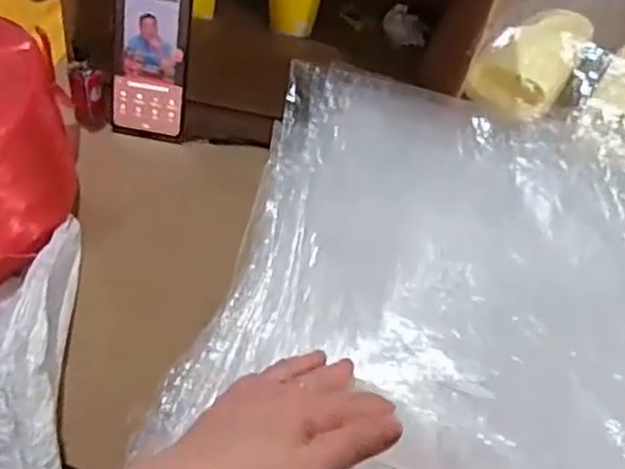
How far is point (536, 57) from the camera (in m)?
0.77
